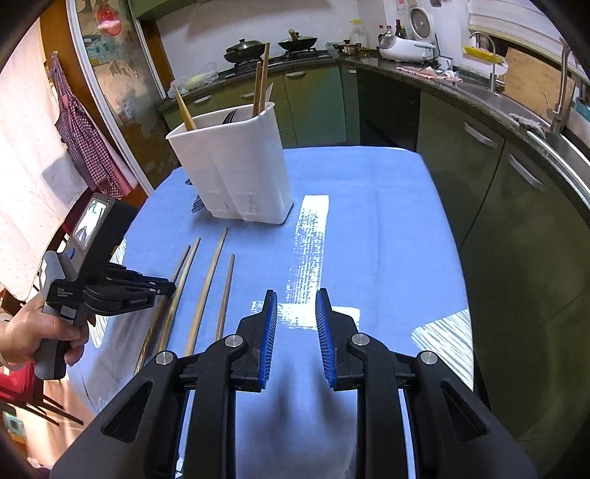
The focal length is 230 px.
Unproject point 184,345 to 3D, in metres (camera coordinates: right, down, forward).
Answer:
(-0.130, 0.122, 0.229)

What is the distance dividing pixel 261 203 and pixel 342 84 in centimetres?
152.6

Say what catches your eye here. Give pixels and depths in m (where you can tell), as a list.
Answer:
- sink (516, 111)
- holder (236, 166): 0.251 m

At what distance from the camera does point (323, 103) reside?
1415 millimetres

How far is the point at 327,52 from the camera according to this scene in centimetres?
137.7

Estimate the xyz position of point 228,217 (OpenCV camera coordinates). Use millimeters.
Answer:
(-102, -40, 348)

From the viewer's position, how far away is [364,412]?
4.9 centimetres

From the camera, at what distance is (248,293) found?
26.2 centimetres

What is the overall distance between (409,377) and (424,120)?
0.904m

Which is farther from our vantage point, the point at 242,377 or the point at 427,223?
the point at 427,223

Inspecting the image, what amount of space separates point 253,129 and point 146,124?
1.392 meters

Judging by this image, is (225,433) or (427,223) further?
(427,223)

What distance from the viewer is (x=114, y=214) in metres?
0.151

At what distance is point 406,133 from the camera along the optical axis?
820 millimetres

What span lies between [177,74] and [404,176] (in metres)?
2.121

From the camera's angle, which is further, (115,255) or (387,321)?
(115,255)

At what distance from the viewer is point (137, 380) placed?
5.1 centimetres

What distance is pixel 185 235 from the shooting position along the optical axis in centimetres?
35.0
